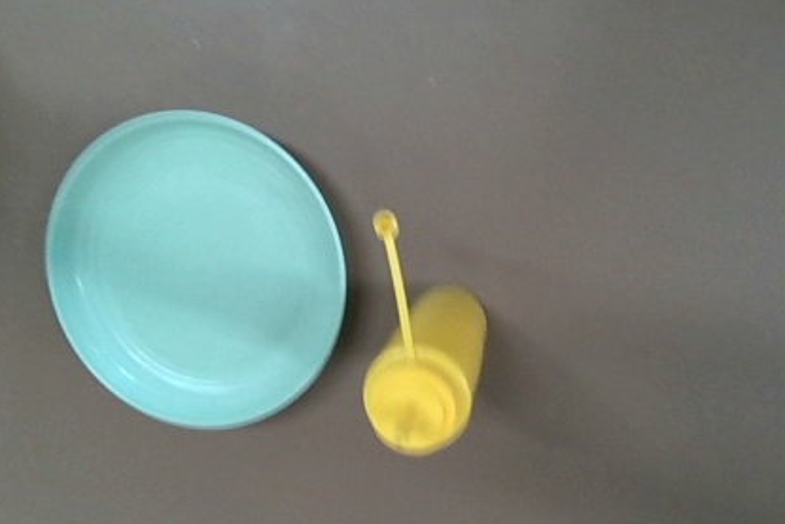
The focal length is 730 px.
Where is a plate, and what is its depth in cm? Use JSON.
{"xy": [199, 277], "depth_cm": 47.0}
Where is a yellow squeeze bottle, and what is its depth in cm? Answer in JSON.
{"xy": [420, 381], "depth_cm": 31.1}
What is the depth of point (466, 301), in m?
0.424
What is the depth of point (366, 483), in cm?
48.4
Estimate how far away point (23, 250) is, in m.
0.499
